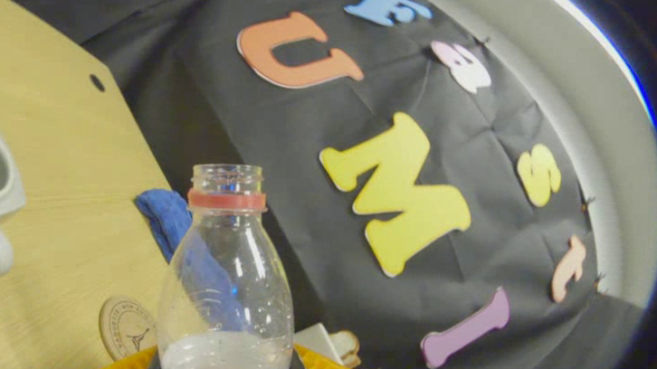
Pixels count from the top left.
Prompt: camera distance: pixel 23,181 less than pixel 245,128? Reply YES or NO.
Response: YES

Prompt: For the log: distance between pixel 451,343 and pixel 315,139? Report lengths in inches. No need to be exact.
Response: 28

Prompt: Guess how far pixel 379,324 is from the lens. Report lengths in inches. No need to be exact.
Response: 25

